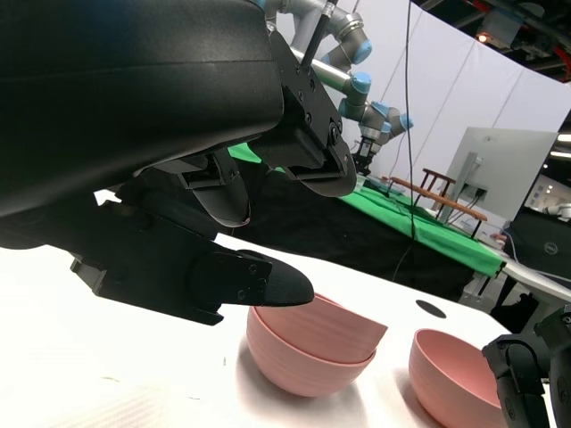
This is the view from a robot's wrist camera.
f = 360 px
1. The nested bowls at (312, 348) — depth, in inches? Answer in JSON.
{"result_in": 10.4}
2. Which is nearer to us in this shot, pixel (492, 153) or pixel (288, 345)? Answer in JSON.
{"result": "pixel (288, 345)"}
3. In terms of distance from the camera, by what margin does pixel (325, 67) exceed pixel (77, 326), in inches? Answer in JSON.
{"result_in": 41.6}
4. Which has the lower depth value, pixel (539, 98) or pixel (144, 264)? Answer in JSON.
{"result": "pixel (144, 264)"}
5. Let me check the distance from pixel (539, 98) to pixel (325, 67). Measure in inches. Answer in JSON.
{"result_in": 67.8}
